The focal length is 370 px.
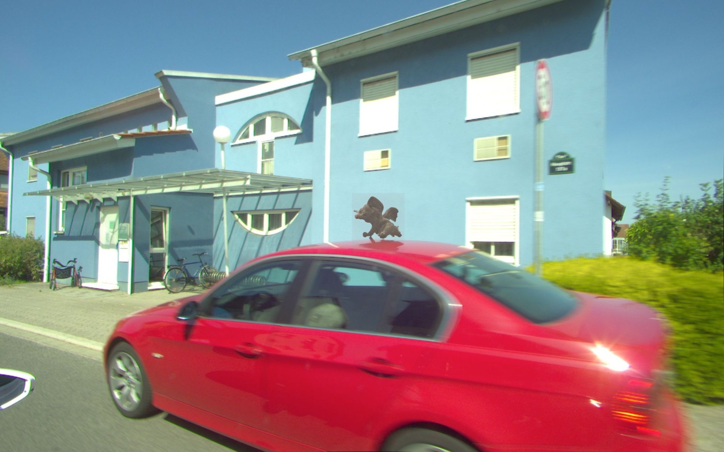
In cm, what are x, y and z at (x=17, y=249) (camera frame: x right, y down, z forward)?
(-1090, 49, 1171)

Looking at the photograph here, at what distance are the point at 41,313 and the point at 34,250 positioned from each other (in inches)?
267

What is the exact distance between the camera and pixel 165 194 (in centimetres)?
1042

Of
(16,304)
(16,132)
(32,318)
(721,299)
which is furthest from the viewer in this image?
(16,132)

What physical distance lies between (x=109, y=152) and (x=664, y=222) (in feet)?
45.9

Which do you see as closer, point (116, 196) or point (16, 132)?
point (116, 196)

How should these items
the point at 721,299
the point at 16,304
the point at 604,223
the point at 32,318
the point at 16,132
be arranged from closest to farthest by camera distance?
the point at 721,299, the point at 604,223, the point at 32,318, the point at 16,304, the point at 16,132

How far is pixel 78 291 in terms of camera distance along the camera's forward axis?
9.79 m

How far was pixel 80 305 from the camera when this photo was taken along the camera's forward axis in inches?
309

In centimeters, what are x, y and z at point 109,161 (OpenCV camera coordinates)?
(-707, -194, 1036)

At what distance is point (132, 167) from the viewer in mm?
9734

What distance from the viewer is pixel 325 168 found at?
29.4 feet

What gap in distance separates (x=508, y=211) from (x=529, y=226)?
0.49 m

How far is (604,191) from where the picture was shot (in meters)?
6.17

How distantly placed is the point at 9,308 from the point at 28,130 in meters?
15.4

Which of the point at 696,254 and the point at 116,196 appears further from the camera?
the point at 116,196

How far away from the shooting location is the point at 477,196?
23.6ft

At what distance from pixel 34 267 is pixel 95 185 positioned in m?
5.48

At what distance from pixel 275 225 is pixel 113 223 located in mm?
4487

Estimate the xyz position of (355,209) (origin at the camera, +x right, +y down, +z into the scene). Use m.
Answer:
(-0.16, -0.51, 8.61)

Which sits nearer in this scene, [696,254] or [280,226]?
[696,254]

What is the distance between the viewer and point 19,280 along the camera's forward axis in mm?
11616

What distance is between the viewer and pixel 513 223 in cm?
693
